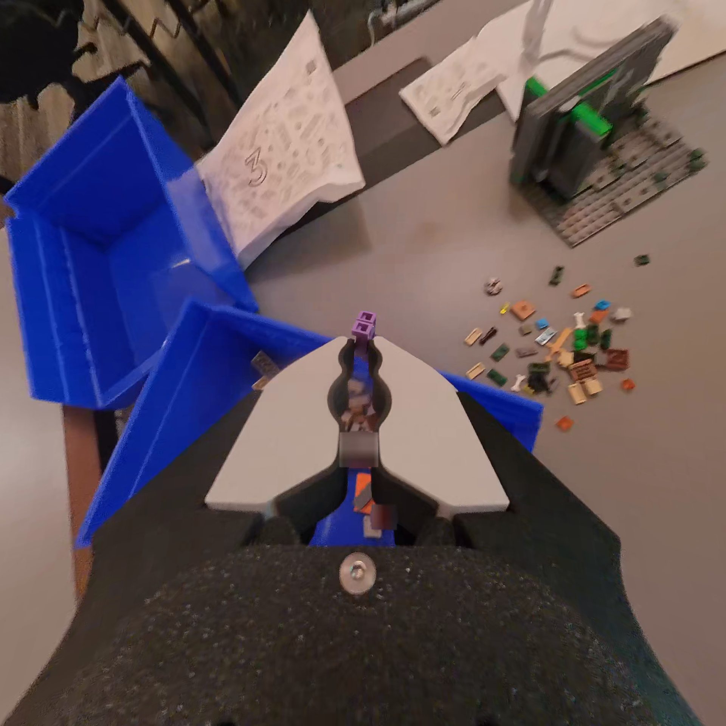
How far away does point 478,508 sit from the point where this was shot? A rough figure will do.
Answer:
Estimated at 6 centimeters.
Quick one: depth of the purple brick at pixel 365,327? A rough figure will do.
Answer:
14 centimeters, roughly.
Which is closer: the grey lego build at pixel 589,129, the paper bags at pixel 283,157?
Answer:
That's the grey lego build.
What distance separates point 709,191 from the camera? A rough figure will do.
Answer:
Close to 26 centimeters.
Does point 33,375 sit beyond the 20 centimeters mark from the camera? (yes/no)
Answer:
yes
